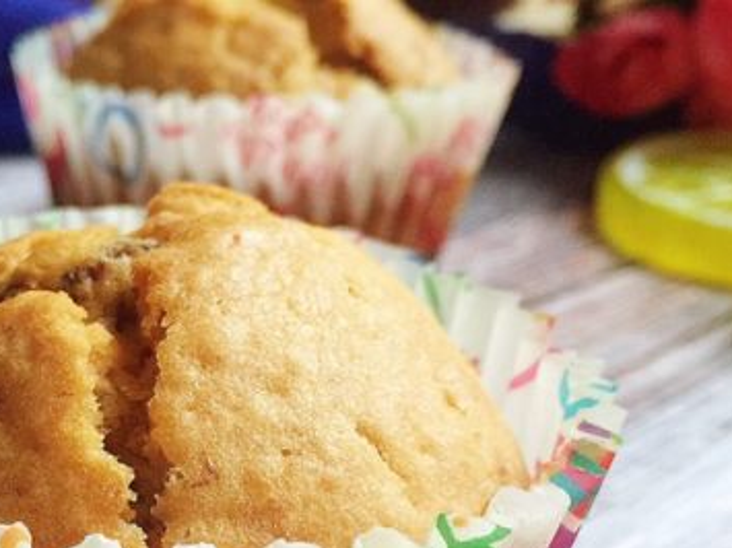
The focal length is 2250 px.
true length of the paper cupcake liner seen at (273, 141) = 6.4 cm
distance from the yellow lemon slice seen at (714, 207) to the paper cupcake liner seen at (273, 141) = 7.8 cm
